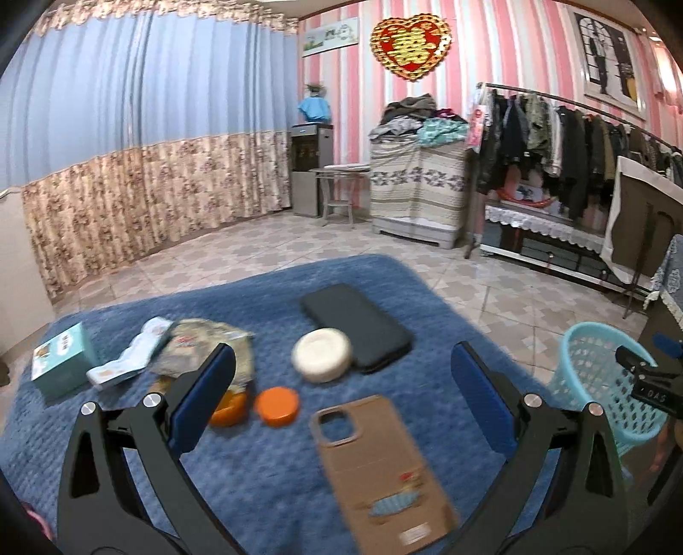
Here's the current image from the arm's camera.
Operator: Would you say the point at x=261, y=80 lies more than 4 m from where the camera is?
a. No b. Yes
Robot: a
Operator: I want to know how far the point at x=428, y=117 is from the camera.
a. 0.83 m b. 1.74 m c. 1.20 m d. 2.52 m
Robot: b
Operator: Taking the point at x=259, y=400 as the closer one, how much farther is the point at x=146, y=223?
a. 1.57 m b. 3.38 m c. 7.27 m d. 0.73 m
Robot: a
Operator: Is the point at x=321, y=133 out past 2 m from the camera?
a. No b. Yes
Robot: b
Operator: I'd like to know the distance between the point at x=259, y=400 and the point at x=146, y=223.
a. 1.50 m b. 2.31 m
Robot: b
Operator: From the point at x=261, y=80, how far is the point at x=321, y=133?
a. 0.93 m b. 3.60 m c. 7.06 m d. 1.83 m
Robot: a
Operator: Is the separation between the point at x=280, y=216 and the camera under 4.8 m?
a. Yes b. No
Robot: a
